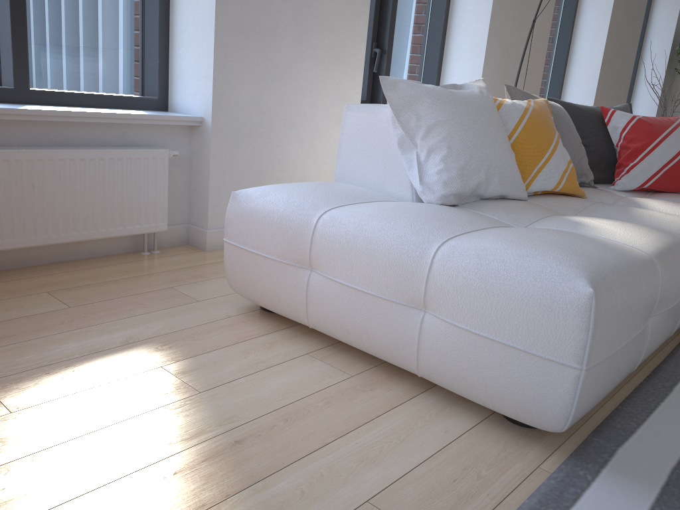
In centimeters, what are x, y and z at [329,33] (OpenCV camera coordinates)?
(-5, -112, 298)

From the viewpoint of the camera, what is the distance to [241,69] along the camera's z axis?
8.64 ft

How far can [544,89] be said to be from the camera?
603cm

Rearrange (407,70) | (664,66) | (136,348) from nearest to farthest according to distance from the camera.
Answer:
(136,348), (407,70), (664,66)

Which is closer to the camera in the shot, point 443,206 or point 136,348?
point 136,348

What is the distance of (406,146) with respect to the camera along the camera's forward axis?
2063mm

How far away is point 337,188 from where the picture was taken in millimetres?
1999

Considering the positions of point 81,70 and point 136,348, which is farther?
point 81,70

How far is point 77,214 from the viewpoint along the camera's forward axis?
2277mm

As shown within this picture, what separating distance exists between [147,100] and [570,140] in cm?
193

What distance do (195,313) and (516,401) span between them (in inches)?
43.1

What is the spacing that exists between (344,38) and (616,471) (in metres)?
2.46

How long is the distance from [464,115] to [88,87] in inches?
66.0

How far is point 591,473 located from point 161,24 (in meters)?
2.46

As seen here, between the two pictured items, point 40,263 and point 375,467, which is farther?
point 40,263

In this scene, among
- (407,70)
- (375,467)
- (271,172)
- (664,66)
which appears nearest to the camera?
(375,467)

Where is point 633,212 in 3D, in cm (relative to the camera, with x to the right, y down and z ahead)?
(106, -15, 213)

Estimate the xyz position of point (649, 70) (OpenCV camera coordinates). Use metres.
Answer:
(3.97, -2.36, 7.54)

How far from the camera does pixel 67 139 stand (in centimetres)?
229

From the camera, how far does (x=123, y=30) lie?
2.67 metres

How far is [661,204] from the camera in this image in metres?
2.43

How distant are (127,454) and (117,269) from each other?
1269mm

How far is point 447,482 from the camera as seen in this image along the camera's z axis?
47.6 inches
